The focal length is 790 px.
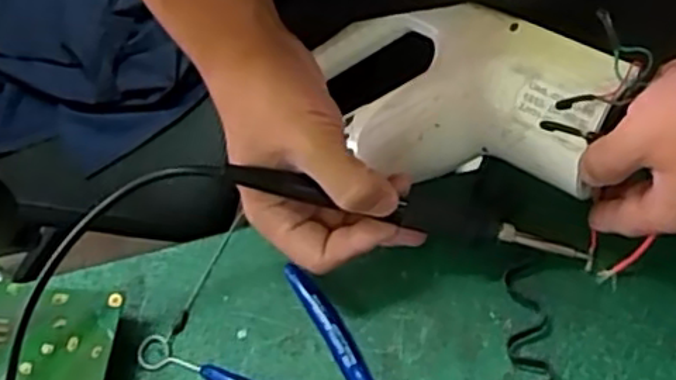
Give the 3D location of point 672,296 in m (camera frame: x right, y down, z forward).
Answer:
(0.194, 0.062, 0.441)

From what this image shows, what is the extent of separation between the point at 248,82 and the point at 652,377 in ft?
0.90

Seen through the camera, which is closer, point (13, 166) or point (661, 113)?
point (661, 113)

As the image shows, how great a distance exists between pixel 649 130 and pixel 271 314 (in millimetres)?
248

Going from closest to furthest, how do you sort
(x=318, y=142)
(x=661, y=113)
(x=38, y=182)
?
(x=661, y=113), (x=318, y=142), (x=38, y=182)

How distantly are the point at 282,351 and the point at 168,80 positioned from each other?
0.47 meters

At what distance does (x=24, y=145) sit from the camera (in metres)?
0.90

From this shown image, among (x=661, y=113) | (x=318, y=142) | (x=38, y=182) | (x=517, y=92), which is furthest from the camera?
(x=38, y=182)

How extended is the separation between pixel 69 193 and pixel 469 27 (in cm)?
55.3

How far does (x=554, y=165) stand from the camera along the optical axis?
41.5 centimetres

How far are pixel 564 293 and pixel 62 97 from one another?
2.082ft

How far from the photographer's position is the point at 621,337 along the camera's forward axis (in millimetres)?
441

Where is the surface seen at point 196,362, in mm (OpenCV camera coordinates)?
(-80, 99, 479)

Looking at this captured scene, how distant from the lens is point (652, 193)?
360mm

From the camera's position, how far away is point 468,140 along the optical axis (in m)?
0.46

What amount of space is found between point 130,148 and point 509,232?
55.3 centimetres

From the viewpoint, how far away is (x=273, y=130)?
38.5 centimetres

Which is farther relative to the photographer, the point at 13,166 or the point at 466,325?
the point at 13,166

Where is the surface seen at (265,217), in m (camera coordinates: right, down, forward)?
(-0.035, 0.014, 0.412)

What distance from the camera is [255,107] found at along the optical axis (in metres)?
0.39

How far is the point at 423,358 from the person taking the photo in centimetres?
45.4

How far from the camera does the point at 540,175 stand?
0.43 m

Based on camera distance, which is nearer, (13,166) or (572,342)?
(572,342)
